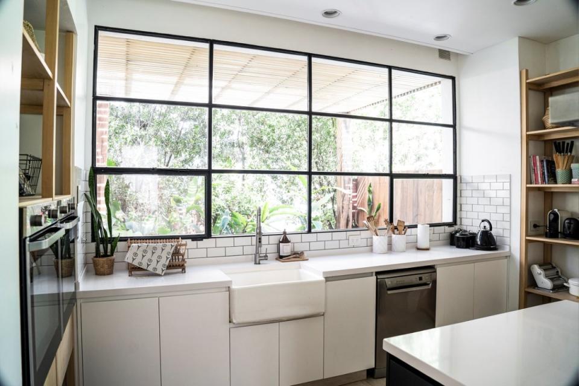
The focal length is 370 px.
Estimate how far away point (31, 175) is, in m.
1.62
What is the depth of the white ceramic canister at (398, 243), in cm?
360.7
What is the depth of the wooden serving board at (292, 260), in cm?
311.7
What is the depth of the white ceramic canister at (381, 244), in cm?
353.5
